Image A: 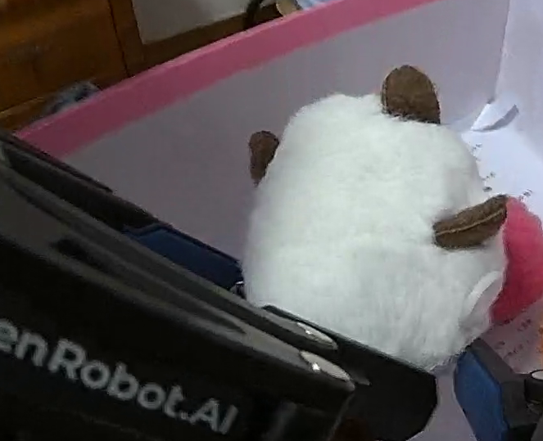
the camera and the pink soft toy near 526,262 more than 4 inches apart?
Yes.

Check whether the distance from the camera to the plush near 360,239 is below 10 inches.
Yes.

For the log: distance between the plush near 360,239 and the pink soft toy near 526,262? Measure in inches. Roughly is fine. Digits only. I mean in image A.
5

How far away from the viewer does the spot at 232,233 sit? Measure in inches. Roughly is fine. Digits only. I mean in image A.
11

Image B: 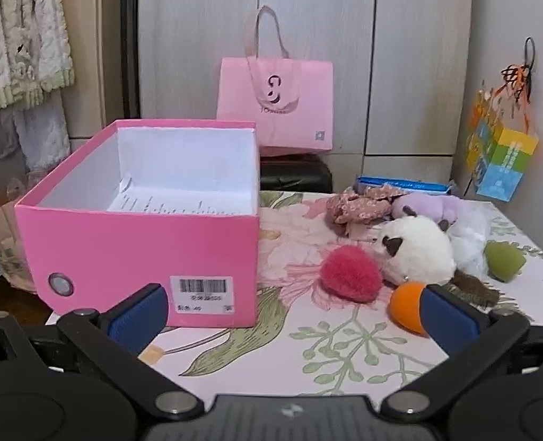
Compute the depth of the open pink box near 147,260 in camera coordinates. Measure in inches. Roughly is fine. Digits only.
12

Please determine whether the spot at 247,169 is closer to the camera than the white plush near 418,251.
No.

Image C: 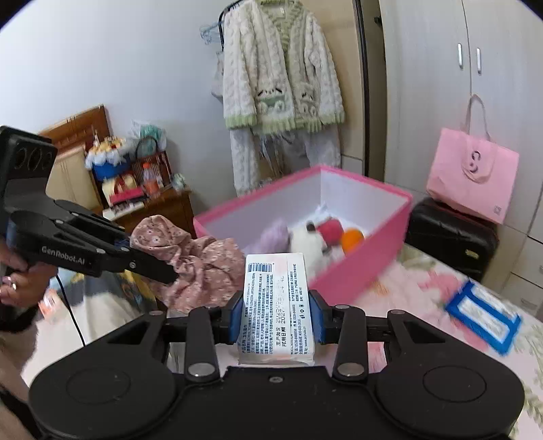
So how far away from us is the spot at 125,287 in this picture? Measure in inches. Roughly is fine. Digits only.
33

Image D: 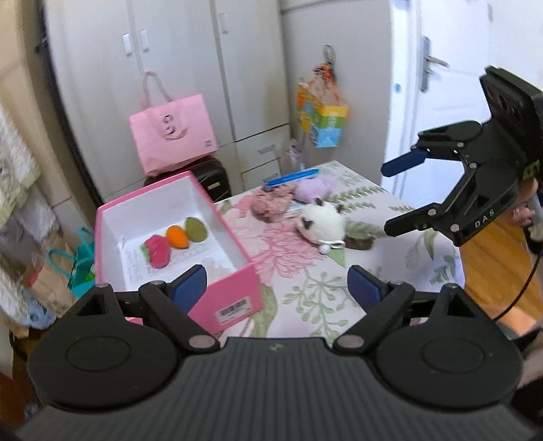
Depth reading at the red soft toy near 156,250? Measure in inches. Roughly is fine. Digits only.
16

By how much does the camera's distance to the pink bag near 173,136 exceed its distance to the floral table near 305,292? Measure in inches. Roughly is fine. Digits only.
21

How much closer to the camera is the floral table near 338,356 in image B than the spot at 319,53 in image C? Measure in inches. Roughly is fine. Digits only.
23

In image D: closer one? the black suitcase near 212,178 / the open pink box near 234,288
open pink box

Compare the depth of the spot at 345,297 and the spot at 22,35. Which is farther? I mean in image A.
spot at 22,35

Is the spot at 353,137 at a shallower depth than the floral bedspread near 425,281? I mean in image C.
No.

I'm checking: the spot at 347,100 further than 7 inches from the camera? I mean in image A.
No.

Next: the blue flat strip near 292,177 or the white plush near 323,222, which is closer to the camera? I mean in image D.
white plush

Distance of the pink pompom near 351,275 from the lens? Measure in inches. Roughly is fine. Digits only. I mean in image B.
14

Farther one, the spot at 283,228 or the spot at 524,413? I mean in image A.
spot at 283,228

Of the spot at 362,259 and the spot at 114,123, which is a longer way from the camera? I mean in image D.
spot at 114,123

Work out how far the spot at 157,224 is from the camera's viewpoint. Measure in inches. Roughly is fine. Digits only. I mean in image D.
19

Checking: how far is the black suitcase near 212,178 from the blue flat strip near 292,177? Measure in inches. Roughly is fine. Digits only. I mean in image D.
22

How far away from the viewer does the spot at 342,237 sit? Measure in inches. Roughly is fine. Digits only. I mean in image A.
5

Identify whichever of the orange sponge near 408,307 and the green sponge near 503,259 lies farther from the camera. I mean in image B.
green sponge

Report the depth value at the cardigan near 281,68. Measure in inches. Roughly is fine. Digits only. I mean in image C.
34

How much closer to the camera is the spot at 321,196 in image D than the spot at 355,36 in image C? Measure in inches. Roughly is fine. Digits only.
14

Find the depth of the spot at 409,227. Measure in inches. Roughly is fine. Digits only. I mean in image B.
14

